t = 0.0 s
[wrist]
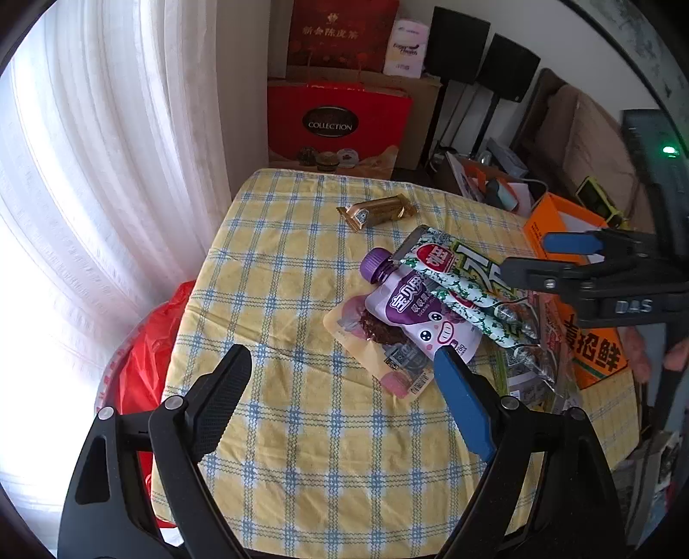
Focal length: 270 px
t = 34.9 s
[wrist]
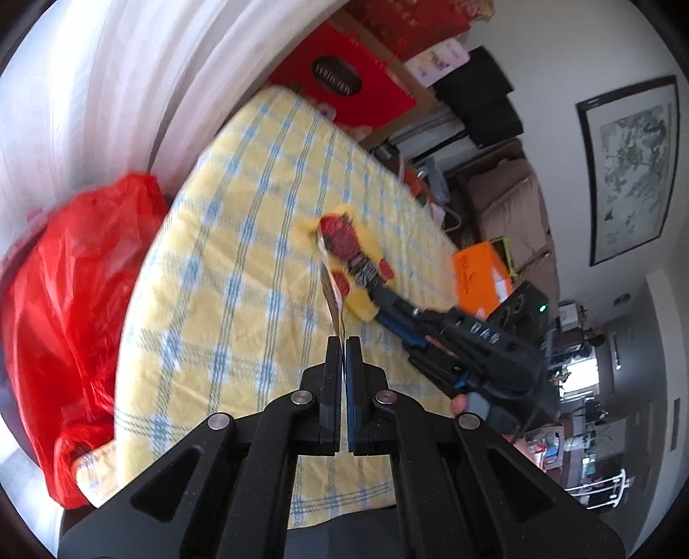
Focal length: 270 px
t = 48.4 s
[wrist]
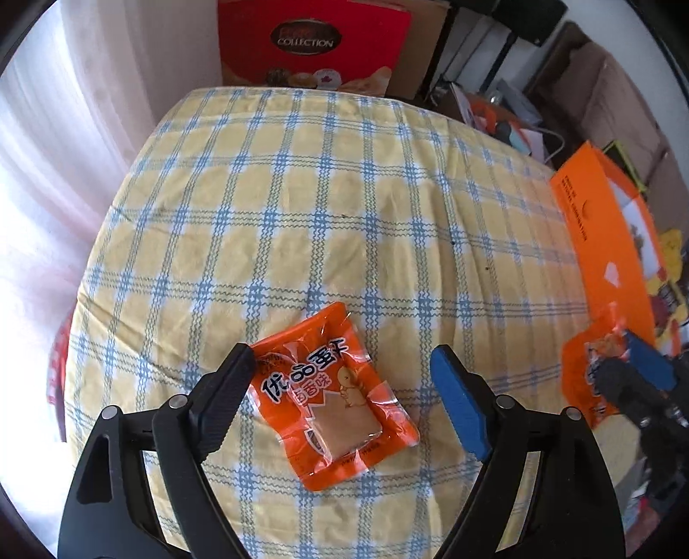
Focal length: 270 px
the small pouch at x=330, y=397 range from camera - 4.2 inches.
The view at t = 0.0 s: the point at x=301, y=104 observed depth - 17.6 inches.
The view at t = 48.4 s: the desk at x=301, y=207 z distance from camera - 5.9 inches.
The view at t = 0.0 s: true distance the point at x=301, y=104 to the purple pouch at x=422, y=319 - 18.8 inches.
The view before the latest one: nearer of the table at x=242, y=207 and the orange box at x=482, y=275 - The table.
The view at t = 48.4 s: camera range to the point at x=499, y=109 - 19.6 inches.
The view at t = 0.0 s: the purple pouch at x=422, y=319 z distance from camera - 7.8 inches.
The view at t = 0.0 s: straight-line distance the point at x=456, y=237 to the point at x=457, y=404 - 9.7 inches.
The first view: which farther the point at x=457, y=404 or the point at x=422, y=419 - The point at x=422, y=419.
